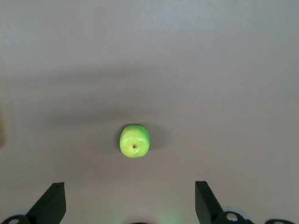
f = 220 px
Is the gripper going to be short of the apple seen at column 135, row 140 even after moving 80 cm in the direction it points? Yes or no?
No
